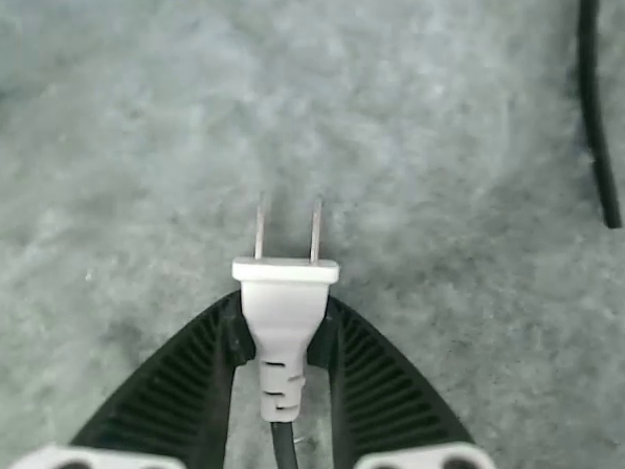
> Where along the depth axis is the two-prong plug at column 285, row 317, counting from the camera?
Maybe 0.111 meters.
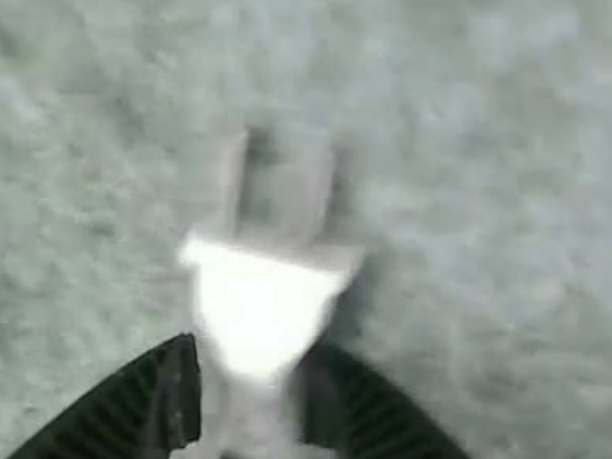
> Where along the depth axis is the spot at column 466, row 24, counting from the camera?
Maybe 0.088 meters.
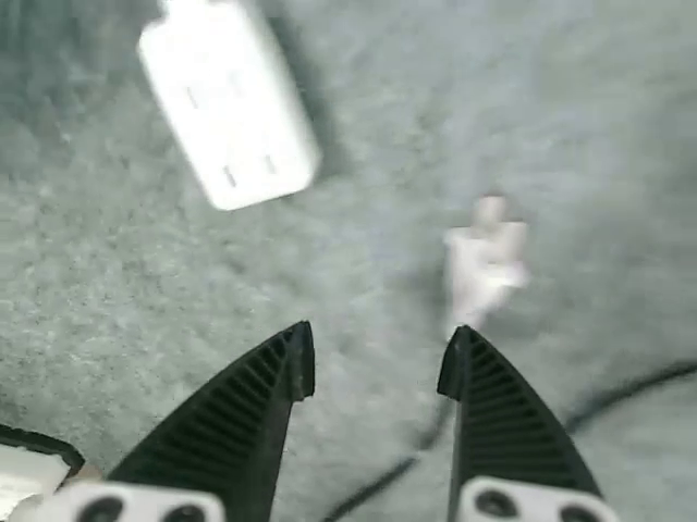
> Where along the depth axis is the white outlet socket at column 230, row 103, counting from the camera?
Maybe 0.122 meters.
